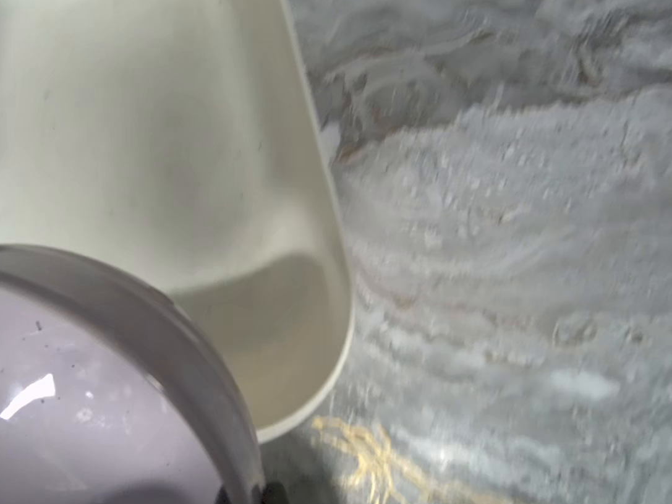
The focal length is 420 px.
Checking: how far is the spot at (357, 361) from my camera right now? A rough figure will do.

23 centimeters.

Checking: how far is the spot at (251, 464) from my camera right now? A rough figure will do.

8 centimeters.

Checking: how far is the spot at (8, 503) from my camera right now? A rough figure will do.

10 centimeters.

Checking: how far is the spot at (54, 362) from my camera right now? A rough figure will do.

10 centimeters.

Checking: how far is the spot at (355, 376) from my camera right now? A rough figure will do.

23 centimeters.

Checking: how far is the spot at (311, 276) from my camera right now? A rough figure will do.

23 centimeters.

